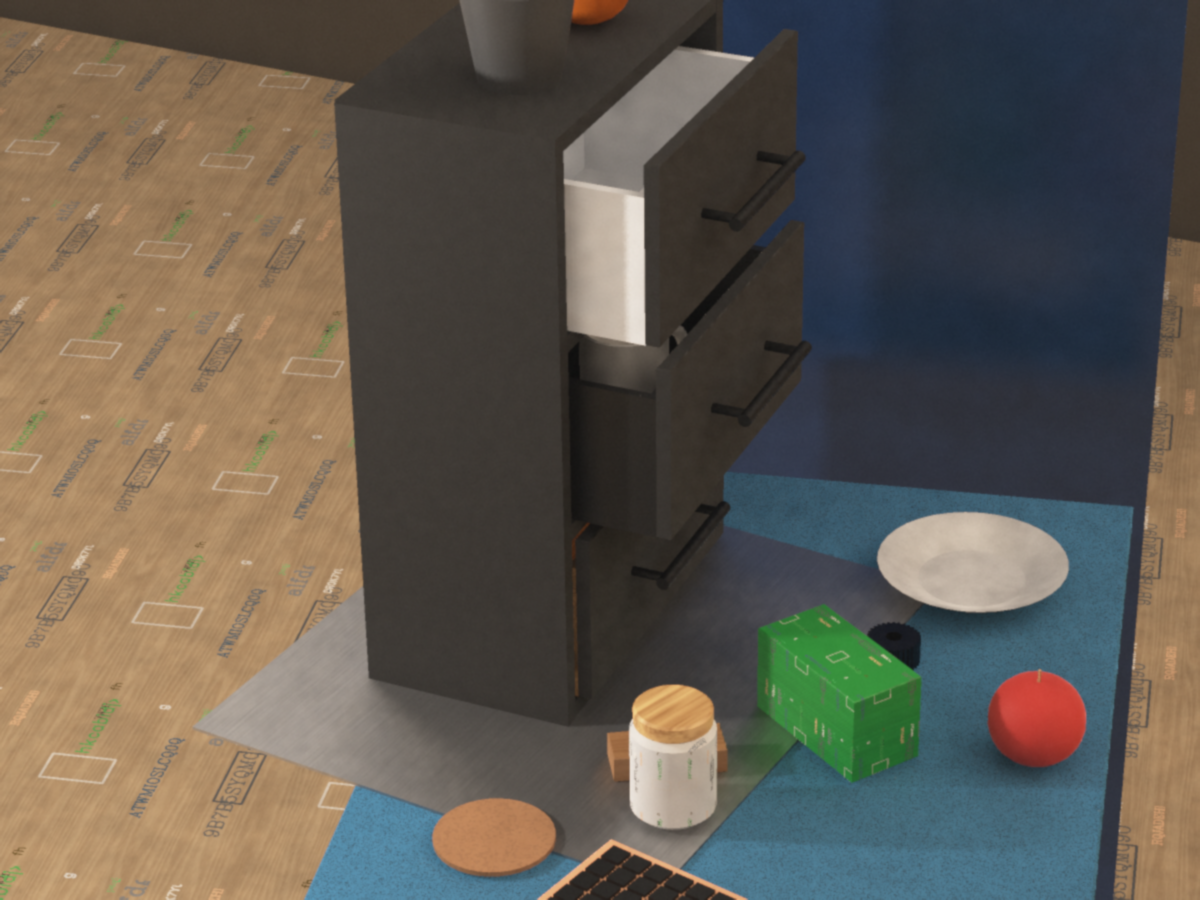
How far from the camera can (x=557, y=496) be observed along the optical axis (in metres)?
2.385

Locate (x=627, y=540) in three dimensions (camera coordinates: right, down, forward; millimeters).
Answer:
(22, 72, 2497)

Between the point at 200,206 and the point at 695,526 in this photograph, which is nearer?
the point at 695,526

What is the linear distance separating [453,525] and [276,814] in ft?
5.359

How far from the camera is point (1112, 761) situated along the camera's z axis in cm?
308.5

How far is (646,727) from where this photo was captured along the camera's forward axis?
2326 mm

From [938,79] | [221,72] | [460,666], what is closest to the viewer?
[460,666]

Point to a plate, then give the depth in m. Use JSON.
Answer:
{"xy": [973, 562], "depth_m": 2.686}

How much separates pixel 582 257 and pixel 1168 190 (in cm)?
70.8

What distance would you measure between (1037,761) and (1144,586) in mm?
2075

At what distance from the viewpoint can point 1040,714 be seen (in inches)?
94.26

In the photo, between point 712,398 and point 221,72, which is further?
point 221,72

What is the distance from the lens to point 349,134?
2.310m

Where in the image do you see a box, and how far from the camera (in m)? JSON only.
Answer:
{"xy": [839, 692], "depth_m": 2.392}

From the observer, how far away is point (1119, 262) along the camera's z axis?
282.4 cm

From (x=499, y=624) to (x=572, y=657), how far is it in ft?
0.206

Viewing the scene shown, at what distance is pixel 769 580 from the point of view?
2.673 meters

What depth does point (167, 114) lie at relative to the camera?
5.943 m

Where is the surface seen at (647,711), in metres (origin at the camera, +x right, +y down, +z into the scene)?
(0.035, 0.194, 2.338)
